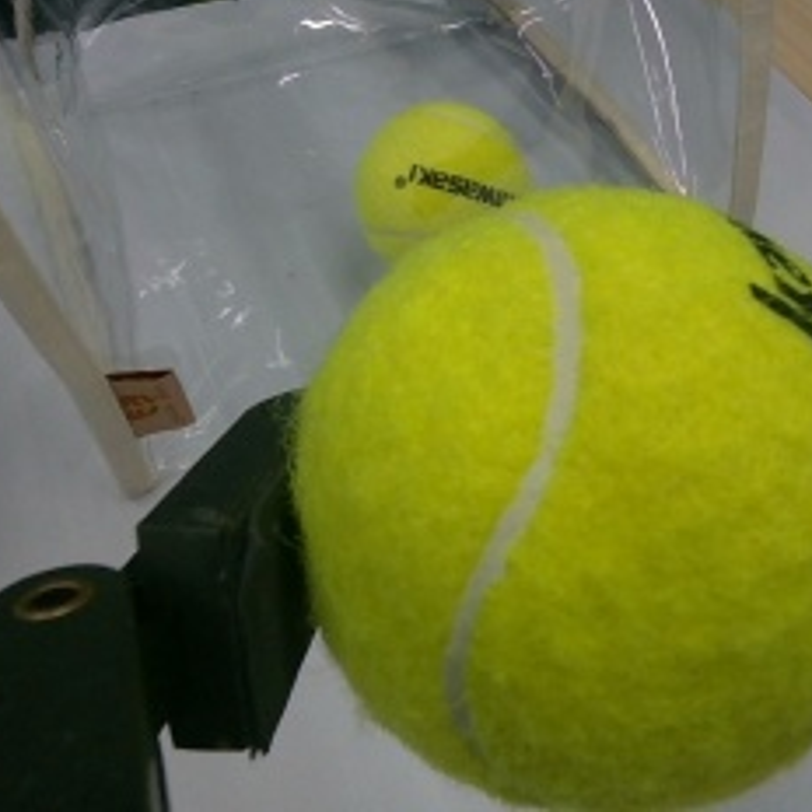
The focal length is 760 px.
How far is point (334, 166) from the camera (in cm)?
34.0
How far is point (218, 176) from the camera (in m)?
0.331
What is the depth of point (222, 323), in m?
0.290
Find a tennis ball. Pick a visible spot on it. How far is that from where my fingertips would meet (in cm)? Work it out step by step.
Where the fingertips would meet: pixel (580, 435), depth ≈ 11.2 cm
Tennis ball: pixel (442, 173), depth ≈ 25.5 cm
Forward = object depth - fingertip depth = 25.5 - 11.2 = 14.3 cm
Right of the fingertips ≈ -3.5 cm
Down from the fingertips ≈ -7.9 cm
Straight-line distance = √(forward² + right² + down²) = √(14.3² + (-3.5)² + (-7.9)²) = 16.7 cm
